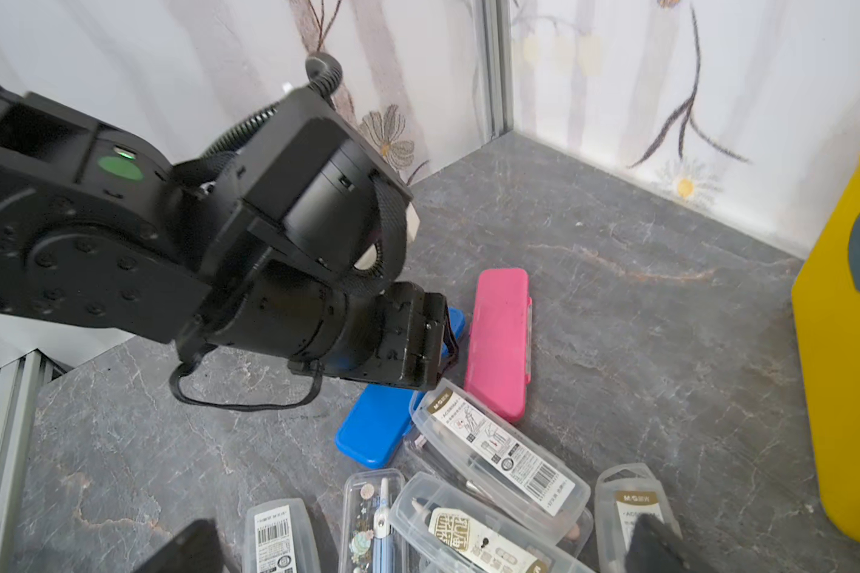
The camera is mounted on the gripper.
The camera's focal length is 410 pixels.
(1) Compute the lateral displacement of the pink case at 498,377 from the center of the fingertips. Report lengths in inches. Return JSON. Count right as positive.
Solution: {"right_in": 2.7}
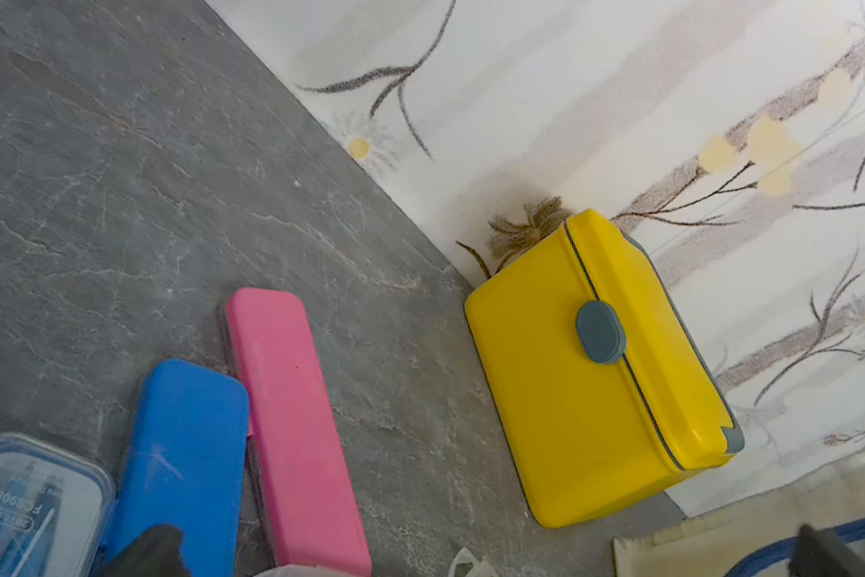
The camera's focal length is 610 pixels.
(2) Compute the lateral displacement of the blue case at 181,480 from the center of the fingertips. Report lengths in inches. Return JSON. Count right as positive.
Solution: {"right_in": -5.0}
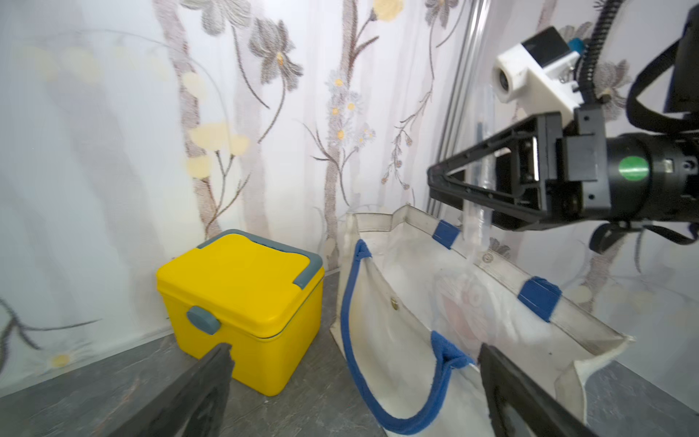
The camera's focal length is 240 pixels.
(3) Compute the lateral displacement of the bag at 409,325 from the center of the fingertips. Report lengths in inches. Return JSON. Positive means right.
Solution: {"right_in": 2.0}
